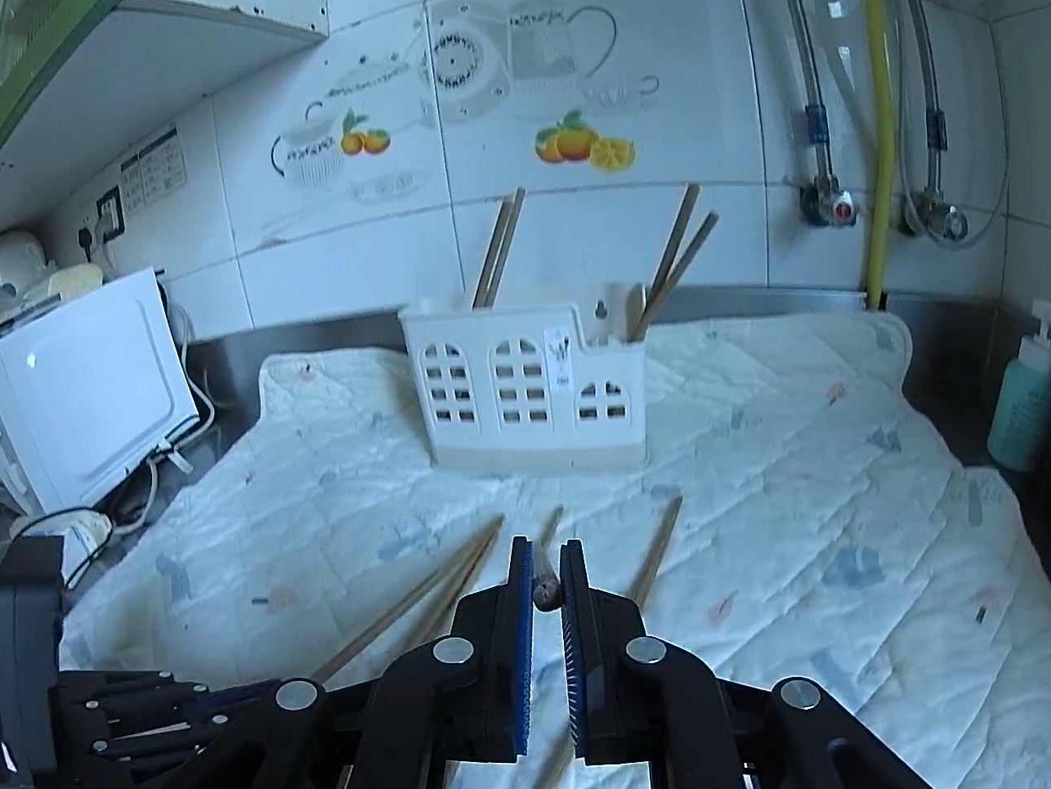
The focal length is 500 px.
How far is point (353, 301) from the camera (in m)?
0.577
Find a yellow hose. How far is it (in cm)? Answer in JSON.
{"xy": [878, 217], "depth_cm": 39.8}
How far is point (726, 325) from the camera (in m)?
0.471
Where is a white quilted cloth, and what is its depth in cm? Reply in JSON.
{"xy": [838, 552], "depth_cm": 28.2}
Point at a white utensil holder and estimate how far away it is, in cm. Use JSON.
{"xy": [534, 383], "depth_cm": 38.6}
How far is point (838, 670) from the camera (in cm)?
20.7
